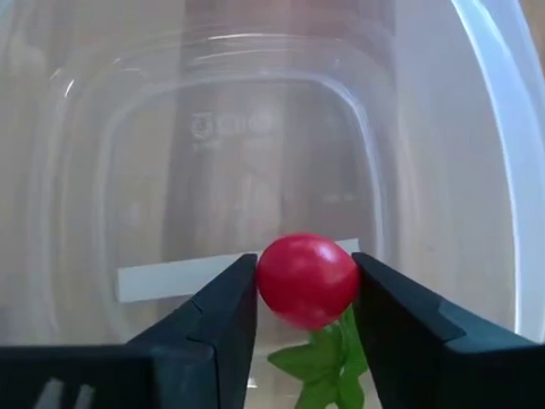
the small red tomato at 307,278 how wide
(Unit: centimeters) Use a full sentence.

The physical width of the small red tomato at 307,278 comes out to 2.5 cm.

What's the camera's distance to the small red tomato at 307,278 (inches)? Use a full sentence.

The distance between the lens and the small red tomato at 307,278 is 3.5 in.

